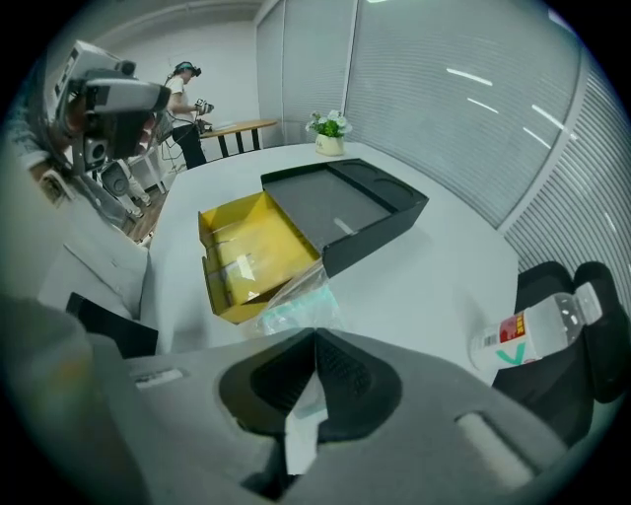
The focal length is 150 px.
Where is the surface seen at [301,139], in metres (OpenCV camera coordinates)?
(-0.164, -1.226, 1.353)

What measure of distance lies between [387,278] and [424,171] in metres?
0.712

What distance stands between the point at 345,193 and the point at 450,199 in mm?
514

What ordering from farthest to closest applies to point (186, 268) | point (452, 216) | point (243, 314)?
point (452, 216) → point (186, 268) → point (243, 314)

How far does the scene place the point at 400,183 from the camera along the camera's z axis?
264 millimetres

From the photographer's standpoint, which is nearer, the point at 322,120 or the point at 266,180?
the point at 266,180

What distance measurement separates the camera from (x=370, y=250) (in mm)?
230

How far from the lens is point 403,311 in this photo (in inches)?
7.42

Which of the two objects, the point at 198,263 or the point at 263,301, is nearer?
the point at 263,301

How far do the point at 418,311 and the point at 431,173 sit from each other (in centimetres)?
72.3

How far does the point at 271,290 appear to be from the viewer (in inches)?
6.01

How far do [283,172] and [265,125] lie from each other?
1688mm

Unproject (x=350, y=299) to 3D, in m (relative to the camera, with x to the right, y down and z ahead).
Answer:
(0.047, 0.062, 0.198)

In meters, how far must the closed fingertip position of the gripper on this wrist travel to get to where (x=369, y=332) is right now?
0.108

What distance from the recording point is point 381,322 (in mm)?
179

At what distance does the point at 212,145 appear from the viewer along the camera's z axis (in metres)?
2.032

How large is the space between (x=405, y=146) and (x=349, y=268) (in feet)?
2.631

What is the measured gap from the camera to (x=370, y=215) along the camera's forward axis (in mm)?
212

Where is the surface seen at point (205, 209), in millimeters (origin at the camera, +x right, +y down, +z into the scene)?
(-267, -109, 303)

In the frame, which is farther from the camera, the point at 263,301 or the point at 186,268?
the point at 186,268

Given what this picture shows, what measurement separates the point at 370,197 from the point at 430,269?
0.172 meters

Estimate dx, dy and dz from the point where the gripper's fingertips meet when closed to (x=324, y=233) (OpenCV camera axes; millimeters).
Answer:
(17, -80, 78)

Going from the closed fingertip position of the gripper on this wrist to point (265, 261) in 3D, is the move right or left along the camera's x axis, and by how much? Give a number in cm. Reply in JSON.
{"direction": "left", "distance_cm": 7.1}

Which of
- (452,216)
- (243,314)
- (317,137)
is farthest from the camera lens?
(317,137)

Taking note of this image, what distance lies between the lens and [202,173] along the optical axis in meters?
0.436

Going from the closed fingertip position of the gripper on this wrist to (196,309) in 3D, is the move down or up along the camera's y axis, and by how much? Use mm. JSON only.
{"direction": "down", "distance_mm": 24}

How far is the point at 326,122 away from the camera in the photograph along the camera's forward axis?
0.451m
